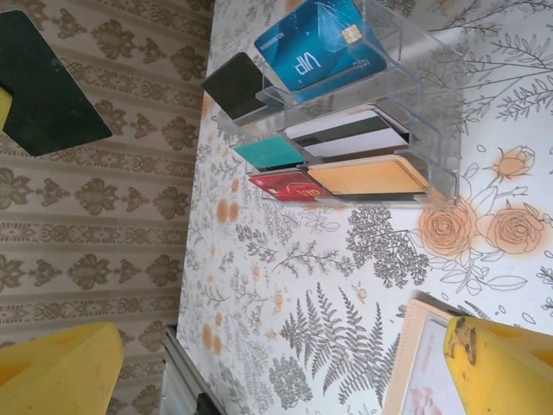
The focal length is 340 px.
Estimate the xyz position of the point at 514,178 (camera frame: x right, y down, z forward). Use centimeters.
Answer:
(13.7, -1.7, 19.4)

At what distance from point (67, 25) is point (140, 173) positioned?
0.269 meters

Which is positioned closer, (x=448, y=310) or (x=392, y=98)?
(x=392, y=98)

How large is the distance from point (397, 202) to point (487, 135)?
0.251 ft

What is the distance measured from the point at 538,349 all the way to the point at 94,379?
0.333 feet

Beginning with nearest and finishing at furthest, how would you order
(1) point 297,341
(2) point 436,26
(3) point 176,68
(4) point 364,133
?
1. (4) point 364,133
2. (2) point 436,26
3. (1) point 297,341
4. (3) point 176,68

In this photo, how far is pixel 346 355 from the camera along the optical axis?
29.0 centimetres

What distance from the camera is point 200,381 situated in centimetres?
53.7

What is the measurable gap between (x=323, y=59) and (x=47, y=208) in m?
0.566

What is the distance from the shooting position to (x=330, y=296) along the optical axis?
0.312 metres

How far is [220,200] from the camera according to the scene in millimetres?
530

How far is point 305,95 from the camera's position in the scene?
24.7 centimetres

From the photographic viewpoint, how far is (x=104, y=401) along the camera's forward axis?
8.6cm

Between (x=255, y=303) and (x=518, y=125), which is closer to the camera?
(x=518, y=125)

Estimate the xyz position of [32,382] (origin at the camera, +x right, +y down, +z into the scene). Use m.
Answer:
(-0.046, 0.033, 0.062)

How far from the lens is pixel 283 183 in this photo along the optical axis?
1.026 feet

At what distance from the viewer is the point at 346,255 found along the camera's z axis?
11.78 inches
